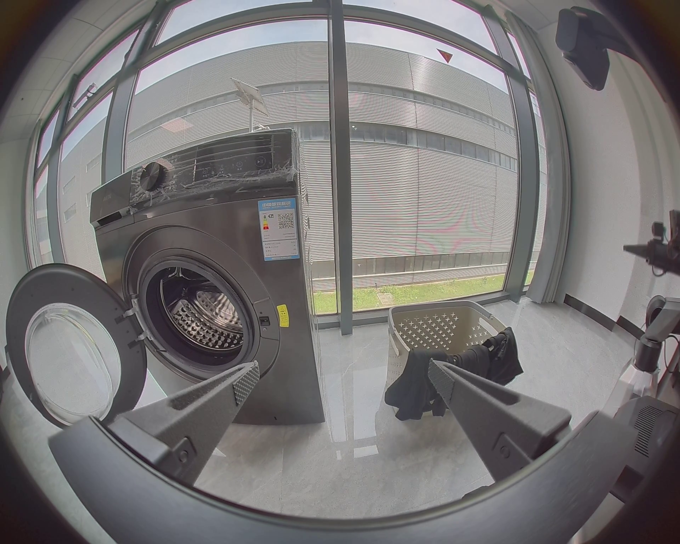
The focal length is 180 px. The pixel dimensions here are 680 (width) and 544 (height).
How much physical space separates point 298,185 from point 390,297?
100.5 cm

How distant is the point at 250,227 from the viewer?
0.307 metres

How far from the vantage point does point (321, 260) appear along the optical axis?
3.313 ft

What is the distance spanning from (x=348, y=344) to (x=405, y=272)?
0.560 m

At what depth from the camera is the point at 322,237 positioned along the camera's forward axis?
38.09 inches

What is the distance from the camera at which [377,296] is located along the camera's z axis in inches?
45.22

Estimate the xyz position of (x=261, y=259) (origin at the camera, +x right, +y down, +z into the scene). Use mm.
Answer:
(-146, -21, 329)

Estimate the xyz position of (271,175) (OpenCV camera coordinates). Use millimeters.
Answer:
(-112, -161, 276)

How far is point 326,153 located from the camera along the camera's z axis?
83.3cm

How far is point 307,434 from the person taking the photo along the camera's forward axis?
0.499m

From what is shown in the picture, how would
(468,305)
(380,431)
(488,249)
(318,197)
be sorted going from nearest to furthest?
1. (380,431)
2. (468,305)
3. (318,197)
4. (488,249)

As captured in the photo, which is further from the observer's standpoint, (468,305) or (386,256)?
(386,256)

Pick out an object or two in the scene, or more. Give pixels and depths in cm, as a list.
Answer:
- drum (202,318): 53.2 cm
- black garment (413,380): 39.6 cm
- beige laundry basket (447,325): 66.8 cm
- grey washing machine (220,284): 33.8 cm

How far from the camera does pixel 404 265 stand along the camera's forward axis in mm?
1104

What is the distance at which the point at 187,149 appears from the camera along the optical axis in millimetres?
245

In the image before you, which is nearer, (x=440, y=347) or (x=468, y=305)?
(x=468, y=305)

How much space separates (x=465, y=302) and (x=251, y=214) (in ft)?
2.512

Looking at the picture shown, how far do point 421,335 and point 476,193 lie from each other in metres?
1.039
